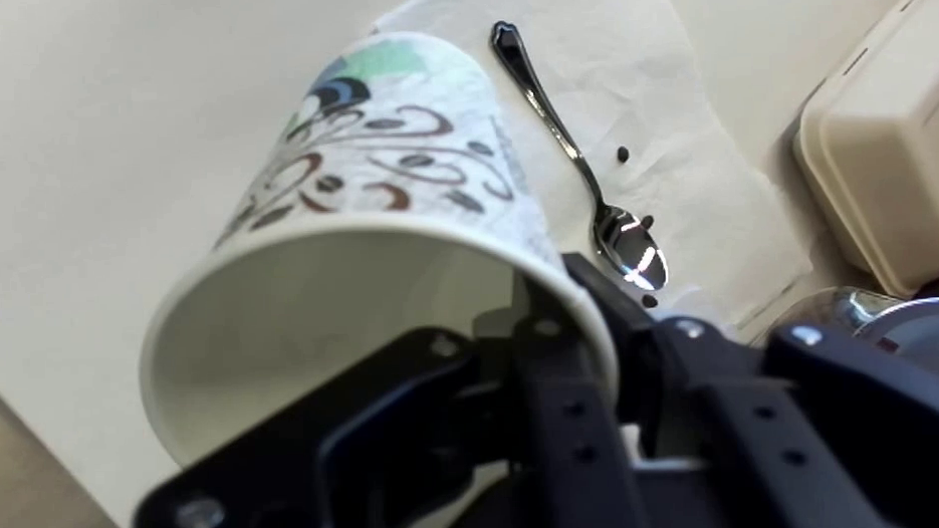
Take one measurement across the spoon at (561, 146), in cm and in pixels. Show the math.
Real span ≈ 16.3 cm
Endpoints: (492, 48), (661, 287)
Span in pixels = √((661 - 492)² + (287 - 48)²) = 293 px
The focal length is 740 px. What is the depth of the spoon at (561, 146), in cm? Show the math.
Depth = focal length × real span / span in pixels = 740 × 16.3 / 293 = 41.2 cm
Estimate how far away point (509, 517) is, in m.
0.086
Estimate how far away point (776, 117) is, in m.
0.489
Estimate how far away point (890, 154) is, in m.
0.445
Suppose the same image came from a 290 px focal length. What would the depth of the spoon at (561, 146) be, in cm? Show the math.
Depth = focal length × real span / span in pixels = 290 × 16.3 / 293 = 16.1 cm
